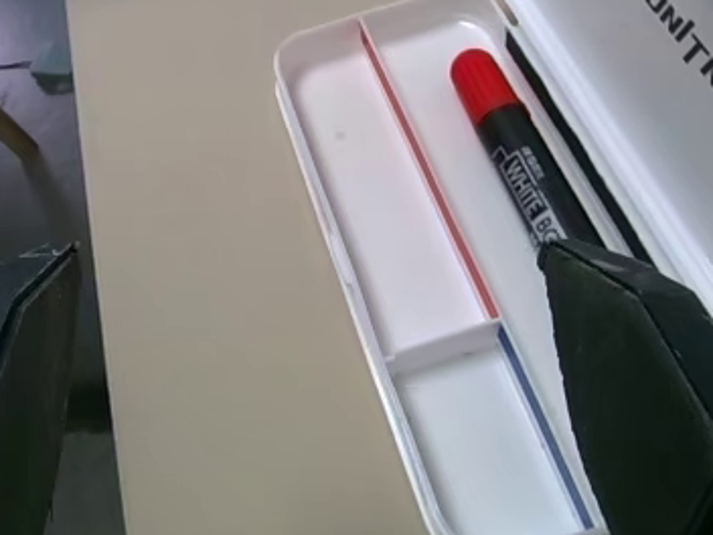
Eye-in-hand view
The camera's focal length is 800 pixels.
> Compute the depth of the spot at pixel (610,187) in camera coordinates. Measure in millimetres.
252 mm
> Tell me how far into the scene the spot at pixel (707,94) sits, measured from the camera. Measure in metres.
0.214 m
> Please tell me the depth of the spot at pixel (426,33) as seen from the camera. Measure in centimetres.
30.7 cm
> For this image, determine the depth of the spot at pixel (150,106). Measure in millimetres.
310 mm
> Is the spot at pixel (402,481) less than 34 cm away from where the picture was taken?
Yes
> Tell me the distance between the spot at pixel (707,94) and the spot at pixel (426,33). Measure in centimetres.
12.1 cm
